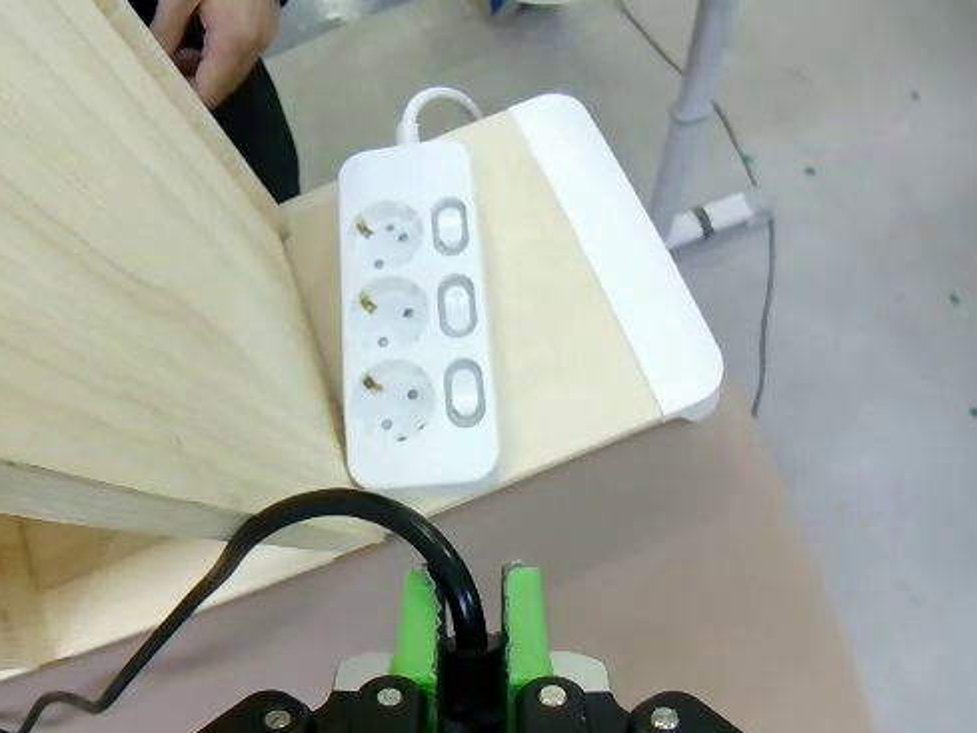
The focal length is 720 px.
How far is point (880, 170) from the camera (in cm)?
136.3
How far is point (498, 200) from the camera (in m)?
0.387
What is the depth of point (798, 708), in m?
0.353
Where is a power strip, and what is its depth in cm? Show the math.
Position in the image: (422, 410)
Endpoints: (345, 321), (488, 313)
Span in the image = sqrt((488 - 345)**2 + (321 - 313)**2) = 143 px
Actual span ~ 7.0 cm
Distance = focal length * actual span / span in the image = 720 * 7.0 / 143 = 35.2 cm
